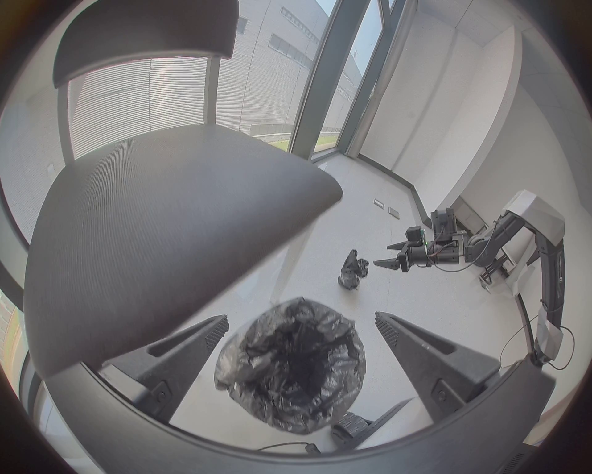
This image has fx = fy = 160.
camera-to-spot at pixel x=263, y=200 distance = 5.5 inches
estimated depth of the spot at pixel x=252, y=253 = 4.5 inches
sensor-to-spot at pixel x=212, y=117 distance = 12.6 inches
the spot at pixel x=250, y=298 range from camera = 20.1 inches
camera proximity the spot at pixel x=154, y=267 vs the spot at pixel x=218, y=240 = The spot at pixel x=154, y=267
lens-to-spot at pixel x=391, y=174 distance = 91.0 inches
